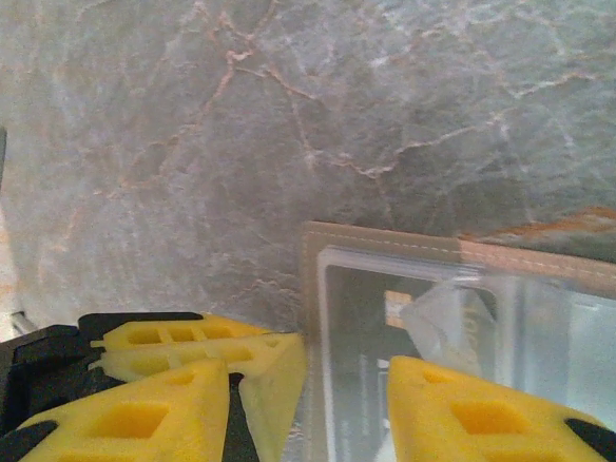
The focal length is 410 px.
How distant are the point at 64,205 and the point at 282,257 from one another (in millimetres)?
246

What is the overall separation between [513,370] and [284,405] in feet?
0.22

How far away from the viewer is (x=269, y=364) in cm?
11.8

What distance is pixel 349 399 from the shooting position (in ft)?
0.51

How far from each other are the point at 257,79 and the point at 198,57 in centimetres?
3.8

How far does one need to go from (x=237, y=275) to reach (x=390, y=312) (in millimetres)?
79

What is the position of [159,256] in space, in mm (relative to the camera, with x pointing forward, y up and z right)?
(234, -15, -84)

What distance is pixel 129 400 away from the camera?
0.07 meters

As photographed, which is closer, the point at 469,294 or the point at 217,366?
the point at 217,366

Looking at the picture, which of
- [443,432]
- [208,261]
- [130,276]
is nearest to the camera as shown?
[443,432]

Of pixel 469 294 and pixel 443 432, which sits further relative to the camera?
pixel 469 294

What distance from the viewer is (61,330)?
0.388 feet

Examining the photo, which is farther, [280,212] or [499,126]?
[280,212]

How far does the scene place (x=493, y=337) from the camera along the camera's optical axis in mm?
113

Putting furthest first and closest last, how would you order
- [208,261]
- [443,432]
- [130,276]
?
[130,276] > [208,261] > [443,432]

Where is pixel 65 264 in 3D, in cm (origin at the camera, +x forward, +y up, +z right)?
(35.7, -2.9, -21.1)

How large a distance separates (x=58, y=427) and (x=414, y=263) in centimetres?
9.6

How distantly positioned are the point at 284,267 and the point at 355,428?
67 mm

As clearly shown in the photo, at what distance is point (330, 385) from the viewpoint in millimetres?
162

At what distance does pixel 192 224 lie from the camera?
20.4 cm

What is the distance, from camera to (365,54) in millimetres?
119

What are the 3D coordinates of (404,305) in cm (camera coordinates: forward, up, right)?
(13.0, -2.3, 3.0)

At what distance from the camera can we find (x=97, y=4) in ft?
0.72
